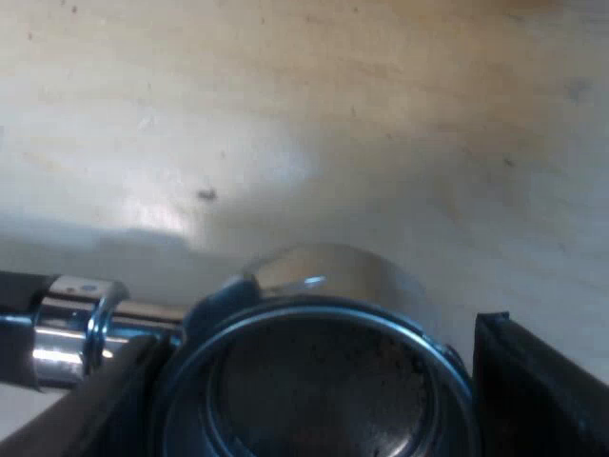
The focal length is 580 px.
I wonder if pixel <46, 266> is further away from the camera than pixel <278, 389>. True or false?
True
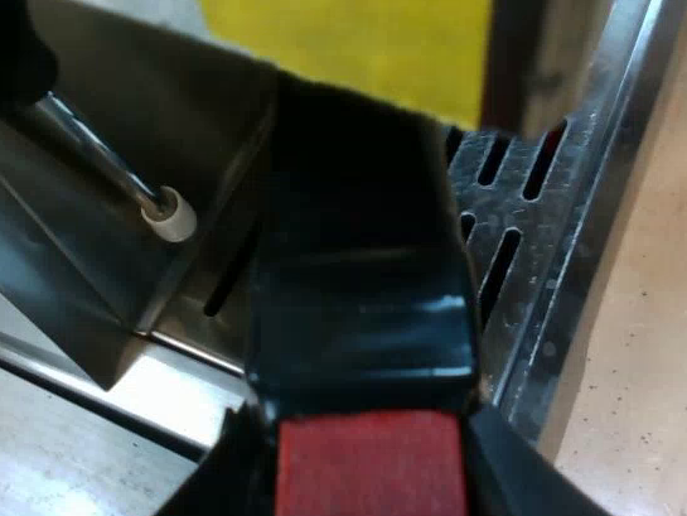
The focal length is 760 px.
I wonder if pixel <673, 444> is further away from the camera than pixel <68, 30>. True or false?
True
